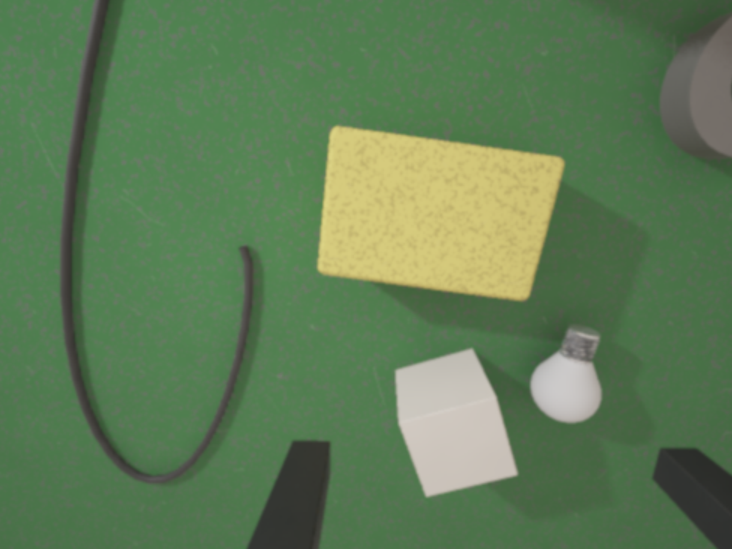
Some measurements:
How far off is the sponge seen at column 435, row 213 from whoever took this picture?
0.16 m
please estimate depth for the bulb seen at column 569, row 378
0.20 m
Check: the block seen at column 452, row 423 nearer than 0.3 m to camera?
yep
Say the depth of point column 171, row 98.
0.19 m
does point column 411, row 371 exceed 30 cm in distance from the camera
nope
